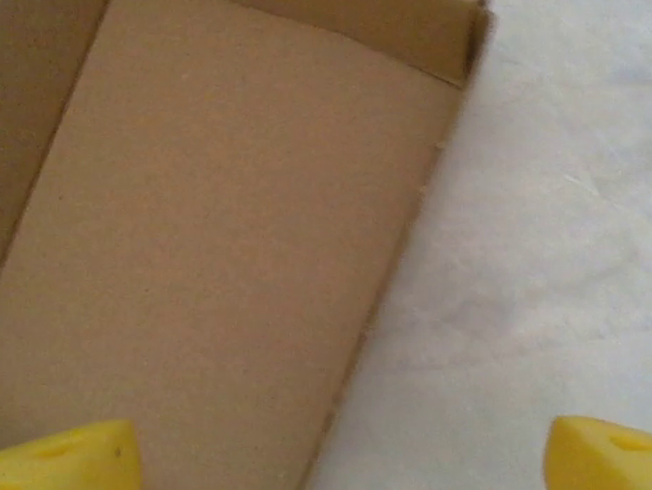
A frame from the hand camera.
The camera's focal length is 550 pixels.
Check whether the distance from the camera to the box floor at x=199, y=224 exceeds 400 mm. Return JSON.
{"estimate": false}
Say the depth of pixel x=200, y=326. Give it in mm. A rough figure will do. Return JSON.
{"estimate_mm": 187}
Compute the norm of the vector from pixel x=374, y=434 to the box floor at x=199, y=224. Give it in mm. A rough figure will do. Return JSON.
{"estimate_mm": 91}
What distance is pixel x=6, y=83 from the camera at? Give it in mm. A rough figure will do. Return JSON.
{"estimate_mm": 179}
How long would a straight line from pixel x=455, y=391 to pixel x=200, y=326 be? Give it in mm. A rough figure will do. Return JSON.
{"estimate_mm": 86}
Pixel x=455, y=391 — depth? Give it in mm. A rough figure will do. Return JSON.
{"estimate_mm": 167}
